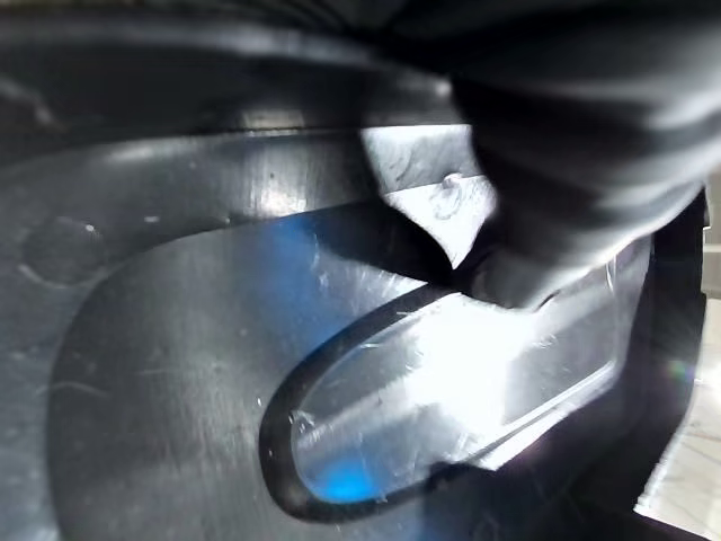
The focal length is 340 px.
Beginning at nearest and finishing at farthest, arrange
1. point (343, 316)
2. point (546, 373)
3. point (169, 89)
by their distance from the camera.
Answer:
point (169, 89)
point (343, 316)
point (546, 373)

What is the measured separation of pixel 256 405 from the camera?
0.068 m

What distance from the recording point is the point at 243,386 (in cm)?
6.6

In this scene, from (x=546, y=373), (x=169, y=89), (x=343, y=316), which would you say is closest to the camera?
(x=169, y=89)

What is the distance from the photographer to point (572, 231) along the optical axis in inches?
2.36

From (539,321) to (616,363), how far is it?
73 mm

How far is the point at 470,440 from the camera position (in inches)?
3.99

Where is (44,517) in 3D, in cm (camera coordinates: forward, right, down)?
(4.8, -4.7, 3.5)

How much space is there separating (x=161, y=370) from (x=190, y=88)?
0.152 ft

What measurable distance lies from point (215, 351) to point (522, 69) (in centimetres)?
6.7

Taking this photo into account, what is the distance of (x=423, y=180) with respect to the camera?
82 mm

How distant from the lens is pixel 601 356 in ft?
0.468

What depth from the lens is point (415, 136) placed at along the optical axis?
7.7cm

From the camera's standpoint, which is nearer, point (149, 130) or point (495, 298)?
point (149, 130)

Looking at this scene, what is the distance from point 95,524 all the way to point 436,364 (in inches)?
2.94

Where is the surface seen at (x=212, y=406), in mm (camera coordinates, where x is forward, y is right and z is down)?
(64, -29, 24)

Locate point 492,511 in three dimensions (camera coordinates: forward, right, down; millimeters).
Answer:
(101, 37, 70)

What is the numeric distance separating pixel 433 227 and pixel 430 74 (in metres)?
0.034

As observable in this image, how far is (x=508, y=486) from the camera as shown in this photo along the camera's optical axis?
0.106 meters

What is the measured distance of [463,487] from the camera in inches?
3.82

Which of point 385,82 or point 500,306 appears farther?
point 500,306

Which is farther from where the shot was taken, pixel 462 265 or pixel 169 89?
pixel 462 265

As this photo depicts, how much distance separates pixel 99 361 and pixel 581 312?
5.78 inches
